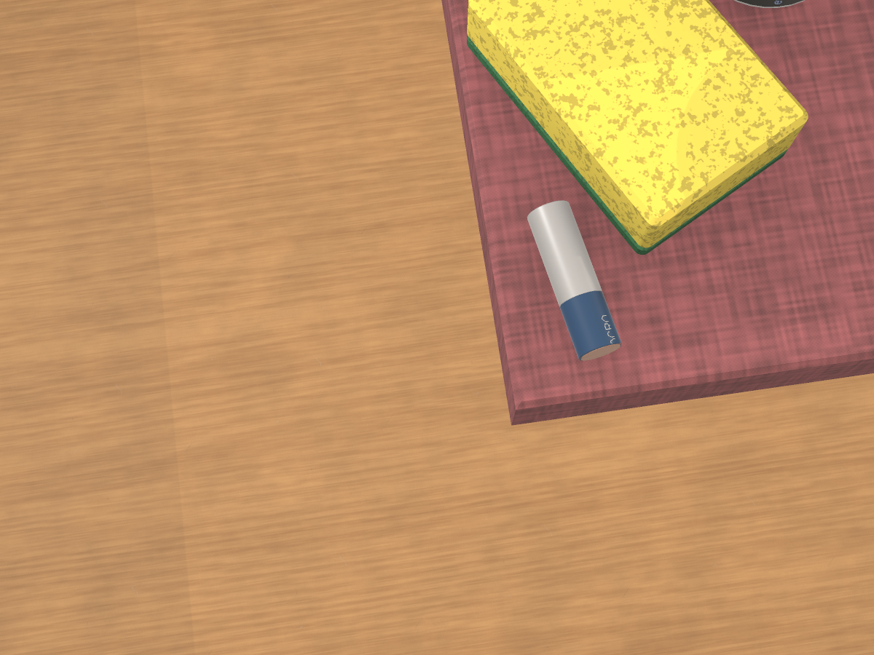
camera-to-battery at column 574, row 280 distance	39.4 centimetres
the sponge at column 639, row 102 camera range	39.3 centimetres
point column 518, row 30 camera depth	39.9 centimetres
